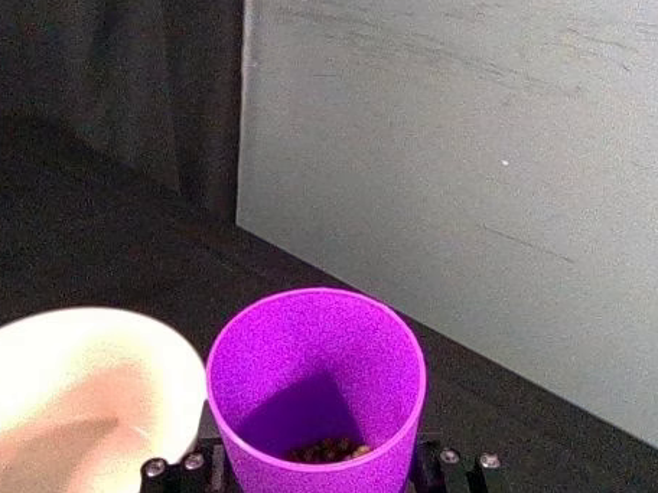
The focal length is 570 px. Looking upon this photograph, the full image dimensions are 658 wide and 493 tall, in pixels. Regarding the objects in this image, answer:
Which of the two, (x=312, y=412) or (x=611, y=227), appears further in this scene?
(x=611, y=227)

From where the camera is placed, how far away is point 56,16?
73.2cm

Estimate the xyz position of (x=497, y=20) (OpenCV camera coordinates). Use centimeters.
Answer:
(18.7, -25.2, 63.4)

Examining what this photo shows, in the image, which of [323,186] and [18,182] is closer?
[18,182]

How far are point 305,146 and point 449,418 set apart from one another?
1.797 feet

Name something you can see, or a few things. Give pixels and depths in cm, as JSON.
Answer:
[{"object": "cup", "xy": [313, 404], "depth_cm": 17.3}]

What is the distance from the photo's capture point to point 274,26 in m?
0.810

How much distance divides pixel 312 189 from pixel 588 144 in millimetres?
393

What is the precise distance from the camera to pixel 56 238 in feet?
1.679

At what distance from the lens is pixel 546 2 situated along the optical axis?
1.968ft

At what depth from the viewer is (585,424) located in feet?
1.313

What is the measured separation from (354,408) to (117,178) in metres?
0.533

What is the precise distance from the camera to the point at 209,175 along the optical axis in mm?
906

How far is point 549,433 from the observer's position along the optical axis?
39.1 cm

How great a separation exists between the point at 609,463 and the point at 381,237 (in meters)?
0.490

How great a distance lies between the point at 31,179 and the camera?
0.604 metres

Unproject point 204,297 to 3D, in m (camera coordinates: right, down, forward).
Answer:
(-0.103, 0.042, 0.464)

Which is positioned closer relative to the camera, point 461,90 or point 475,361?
point 475,361
